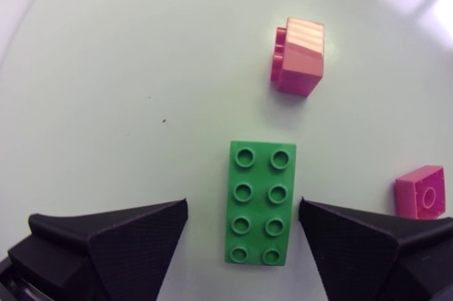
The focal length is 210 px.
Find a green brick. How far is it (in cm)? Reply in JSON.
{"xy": [261, 188], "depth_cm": 9.5}
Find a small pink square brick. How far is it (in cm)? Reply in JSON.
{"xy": [298, 58], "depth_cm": 8.6}
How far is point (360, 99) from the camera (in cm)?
11.3
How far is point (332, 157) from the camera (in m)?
0.113
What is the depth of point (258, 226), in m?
0.094
